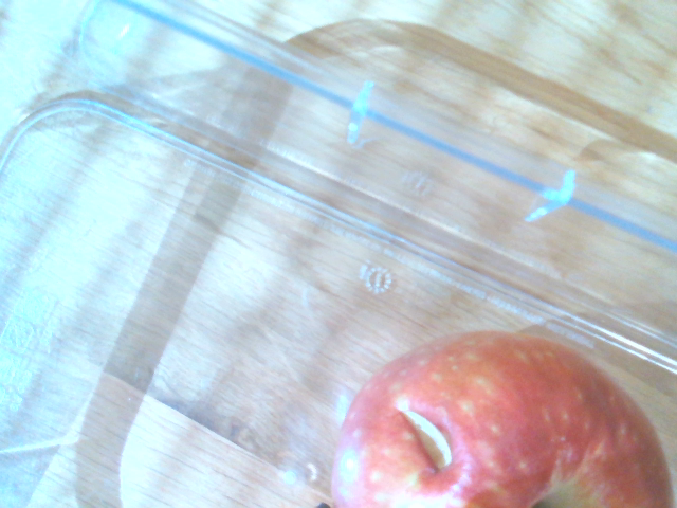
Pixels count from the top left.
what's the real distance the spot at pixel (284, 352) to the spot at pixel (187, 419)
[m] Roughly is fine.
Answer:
around 0.04 m
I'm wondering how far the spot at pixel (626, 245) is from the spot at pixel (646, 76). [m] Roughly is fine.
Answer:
around 0.06 m
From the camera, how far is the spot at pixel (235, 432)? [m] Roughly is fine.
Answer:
around 0.23 m
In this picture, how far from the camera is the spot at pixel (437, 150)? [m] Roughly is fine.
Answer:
around 0.23 m
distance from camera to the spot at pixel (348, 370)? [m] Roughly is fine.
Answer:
around 0.23 m
